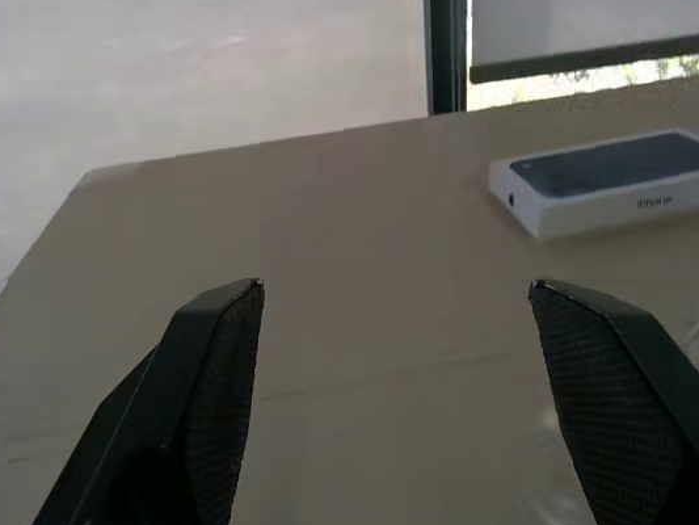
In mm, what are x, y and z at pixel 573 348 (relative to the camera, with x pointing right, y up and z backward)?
(37, -14, -85)

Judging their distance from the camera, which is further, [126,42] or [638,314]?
[126,42]

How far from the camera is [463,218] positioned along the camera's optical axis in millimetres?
410

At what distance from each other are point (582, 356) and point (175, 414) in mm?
61

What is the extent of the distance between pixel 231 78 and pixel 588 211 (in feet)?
1.797

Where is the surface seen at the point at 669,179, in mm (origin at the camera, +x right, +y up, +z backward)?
(229, 60, -368)

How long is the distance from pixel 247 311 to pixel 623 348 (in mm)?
59

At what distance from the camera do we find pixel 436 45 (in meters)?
0.753

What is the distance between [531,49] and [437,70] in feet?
0.475

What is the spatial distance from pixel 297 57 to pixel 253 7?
0.283ft

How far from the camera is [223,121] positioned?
757 millimetres

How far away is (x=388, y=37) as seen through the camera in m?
0.742

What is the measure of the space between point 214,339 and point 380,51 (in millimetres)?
750

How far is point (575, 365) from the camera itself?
8.4 centimetres

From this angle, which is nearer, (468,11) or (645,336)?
(645,336)

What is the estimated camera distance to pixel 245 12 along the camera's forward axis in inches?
27.24

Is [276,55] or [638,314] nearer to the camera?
[638,314]

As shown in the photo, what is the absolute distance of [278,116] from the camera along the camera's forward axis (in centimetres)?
76.6

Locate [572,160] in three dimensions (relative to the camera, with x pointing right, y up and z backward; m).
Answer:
(0.175, 0.080, -0.405)

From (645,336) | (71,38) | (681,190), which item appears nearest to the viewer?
(645,336)

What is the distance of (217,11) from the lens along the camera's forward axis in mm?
685

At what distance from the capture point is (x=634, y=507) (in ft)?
0.221

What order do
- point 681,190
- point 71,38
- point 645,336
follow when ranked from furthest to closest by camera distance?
point 71,38, point 681,190, point 645,336
